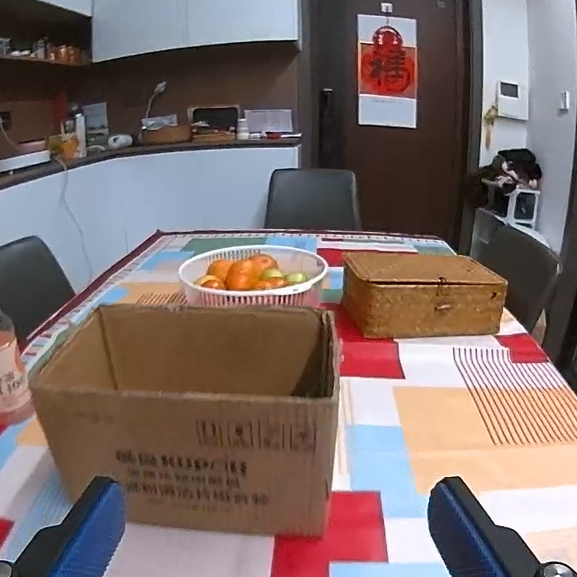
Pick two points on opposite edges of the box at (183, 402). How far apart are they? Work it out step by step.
Physical size ≈ 20.2 cm
Edges: (179, 526), (187, 306)
Apparent size = sqrt((187 - 179)^2 + (526 - 306)^2) = 220 px
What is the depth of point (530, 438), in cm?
46.0
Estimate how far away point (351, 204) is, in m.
1.779
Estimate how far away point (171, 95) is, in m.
2.057
